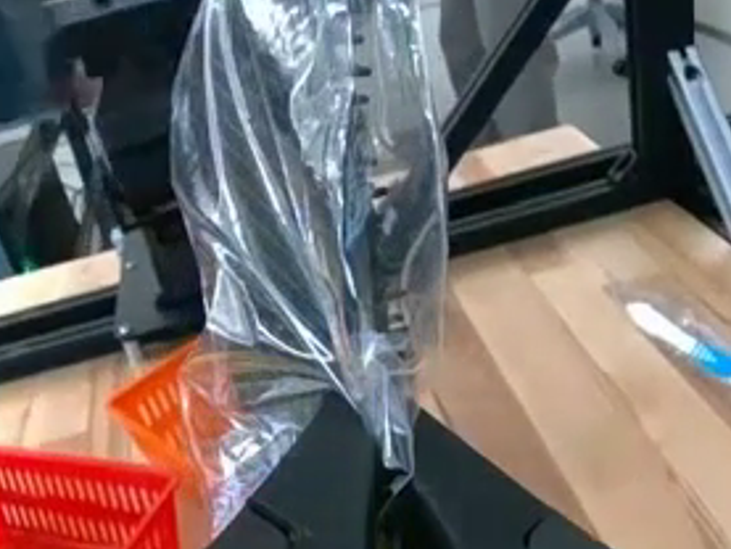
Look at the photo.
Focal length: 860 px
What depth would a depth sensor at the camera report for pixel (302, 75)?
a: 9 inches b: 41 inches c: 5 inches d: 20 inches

c

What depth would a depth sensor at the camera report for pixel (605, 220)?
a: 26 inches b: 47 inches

a

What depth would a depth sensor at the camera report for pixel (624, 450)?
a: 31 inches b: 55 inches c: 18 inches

c

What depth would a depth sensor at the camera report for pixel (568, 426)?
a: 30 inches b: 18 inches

b

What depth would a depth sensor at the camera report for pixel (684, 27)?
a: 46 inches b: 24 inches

b

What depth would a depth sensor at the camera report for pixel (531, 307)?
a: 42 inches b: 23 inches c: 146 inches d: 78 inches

b

